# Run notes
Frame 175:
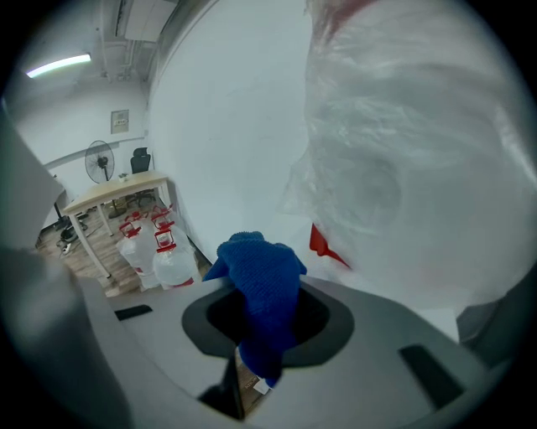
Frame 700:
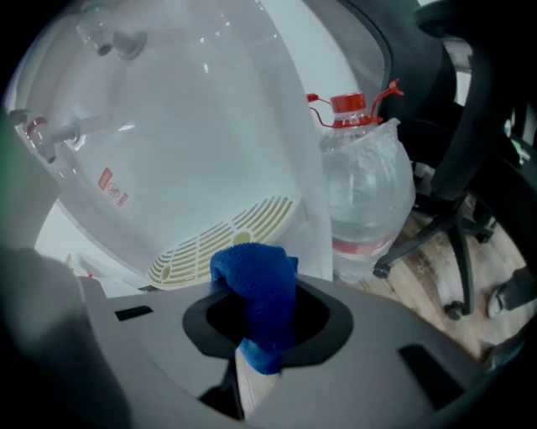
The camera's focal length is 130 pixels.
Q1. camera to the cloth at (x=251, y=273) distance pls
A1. around 7.1 centimetres

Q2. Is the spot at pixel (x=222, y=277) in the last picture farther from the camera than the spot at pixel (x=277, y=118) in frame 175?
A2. no

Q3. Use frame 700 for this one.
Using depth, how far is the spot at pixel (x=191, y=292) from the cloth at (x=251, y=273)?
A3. around 4.2 centimetres

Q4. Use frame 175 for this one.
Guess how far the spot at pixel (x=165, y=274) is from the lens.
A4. around 58.8 centimetres

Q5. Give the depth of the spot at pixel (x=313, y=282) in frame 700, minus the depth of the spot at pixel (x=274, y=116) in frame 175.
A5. -19.3 centimetres

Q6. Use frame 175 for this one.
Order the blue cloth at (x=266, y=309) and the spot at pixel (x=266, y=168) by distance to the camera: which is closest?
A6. the blue cloth at (x=266, y=309)

